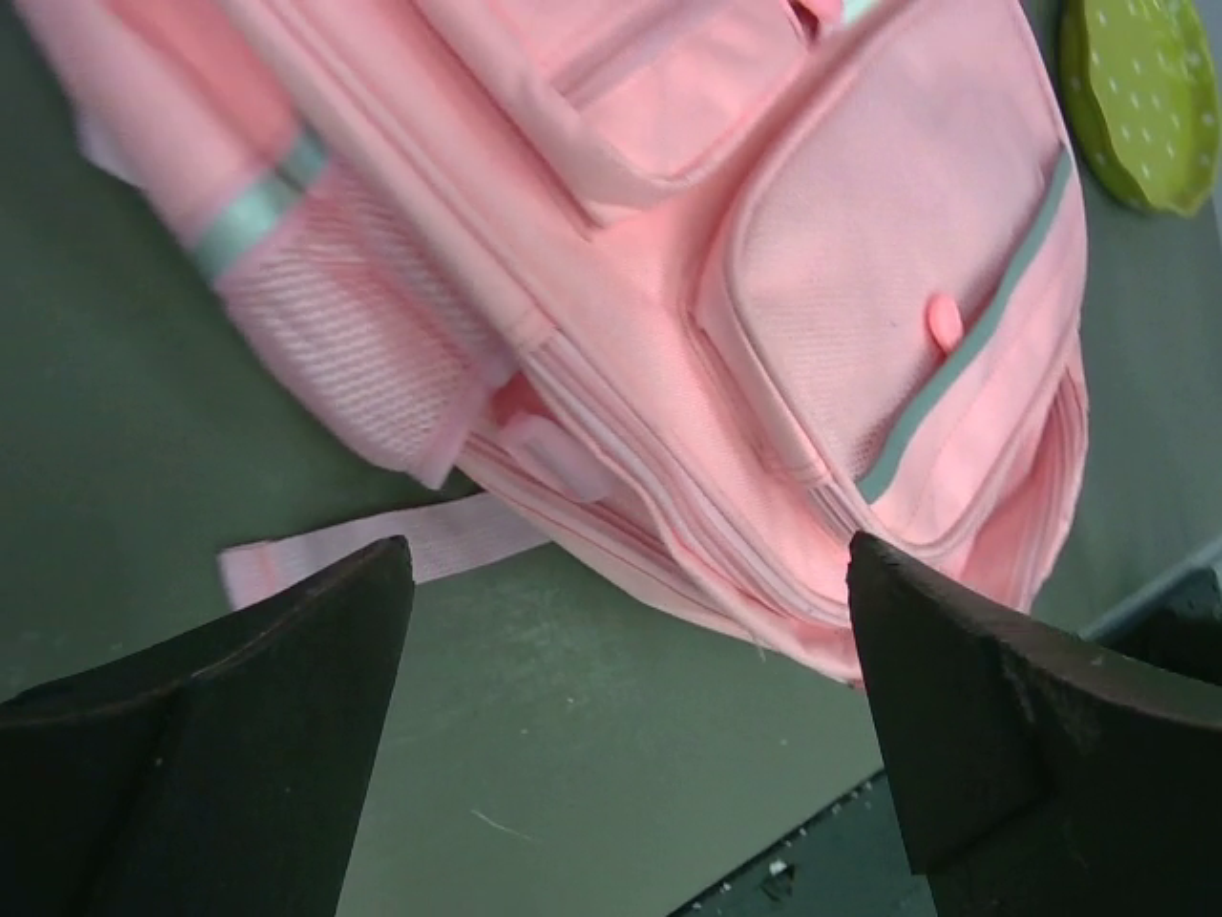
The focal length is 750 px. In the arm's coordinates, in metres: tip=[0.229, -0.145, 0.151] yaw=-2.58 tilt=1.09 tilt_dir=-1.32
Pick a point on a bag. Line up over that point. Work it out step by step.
Bag: at (715, 276)
Going straight down, the gripper lands at: (433, 559)
Offset right in the image ≈ 0.039 m
Offset up in the image ≈ 0.073 m
Image right, in the arm's axes = (cos(yaw), sin(yaw)) = (cos(-2.58), sin(-2.58)) = (-0.846, -0.533)
Image up, in the arm's axes = (-sin(yaw), cos(yaw)) = (0.533, -0.846)
Move = offset right × image right + offset up × image up = 0.039 × (-0.846, -0.533) + 0.073 × (0.533, -0.846) = (0.006, -0.083) m
Target = tip + move = (0.229, -0.145) + (0.006, -0.083) = (0.235, -0.228) m
Length of the move = √(0.006² + (-0.083)²) = 0.083 m
Lined up already (within 0.02 m)? 0.083 ≥ 0.02, so no
